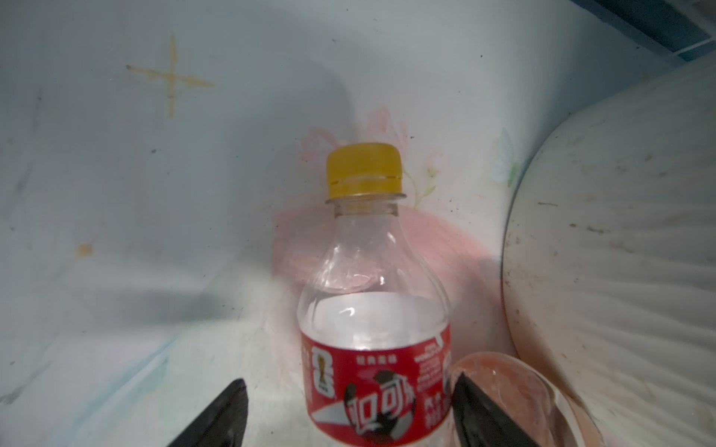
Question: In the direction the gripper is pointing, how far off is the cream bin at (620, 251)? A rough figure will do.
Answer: 3 centimetres or so.

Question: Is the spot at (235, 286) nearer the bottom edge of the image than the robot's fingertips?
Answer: No.

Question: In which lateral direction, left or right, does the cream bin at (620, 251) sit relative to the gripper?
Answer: The cream bin at (620, 251)? right.

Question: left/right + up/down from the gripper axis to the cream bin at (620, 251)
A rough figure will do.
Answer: You'd move 12 centimetres to the right and 4 centimetres up.

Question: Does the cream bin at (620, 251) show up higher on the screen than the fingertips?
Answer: Yes.

